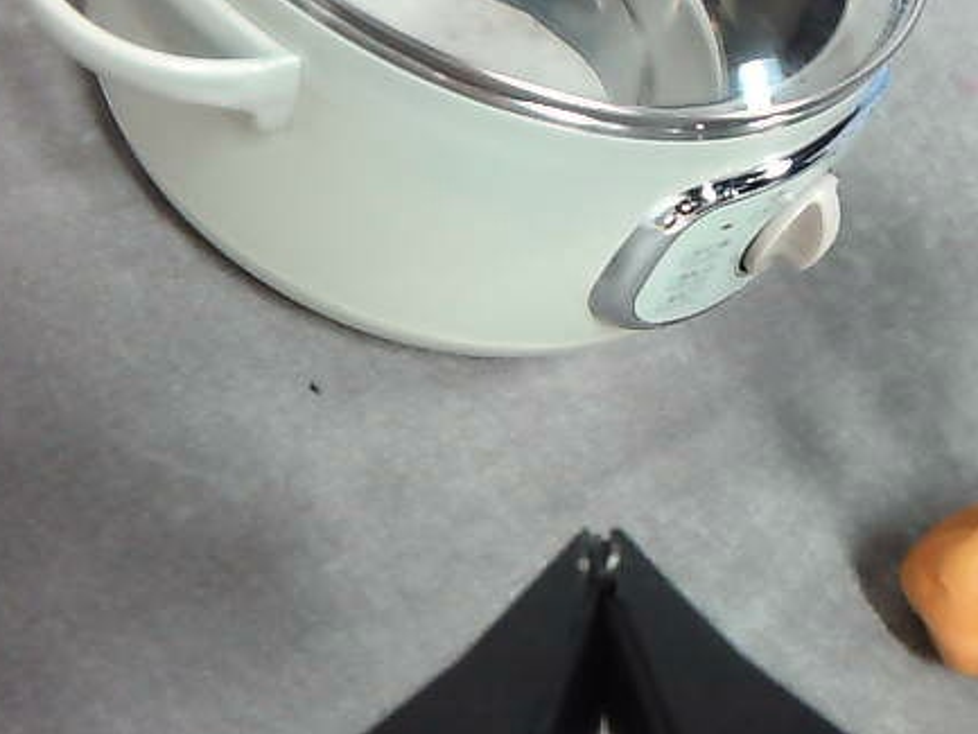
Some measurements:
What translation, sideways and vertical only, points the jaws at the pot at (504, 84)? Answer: Left 23 mm, then up 47 mm
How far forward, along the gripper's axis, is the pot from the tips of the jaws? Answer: 137 mm
